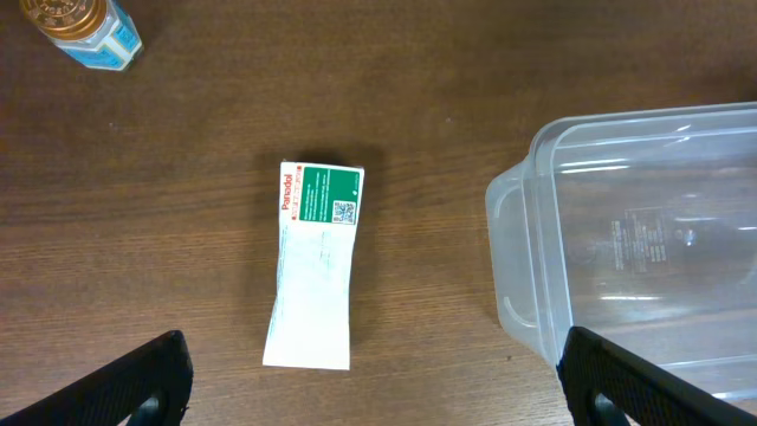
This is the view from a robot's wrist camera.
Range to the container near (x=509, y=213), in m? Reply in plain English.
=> In camera coordinates, the container near (x=509, y=213) has a depth of 0.270m.
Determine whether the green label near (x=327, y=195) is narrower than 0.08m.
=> yes
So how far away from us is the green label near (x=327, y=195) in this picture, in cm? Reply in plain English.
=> The green label near (x=327, y=195) has a depth from the camera of 23.2cm.
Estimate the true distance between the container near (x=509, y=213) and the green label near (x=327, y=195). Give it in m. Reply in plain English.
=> A straight line from the container near (x=509, y=213) to the green label near (x=327, y=195) would be 0.129m long.
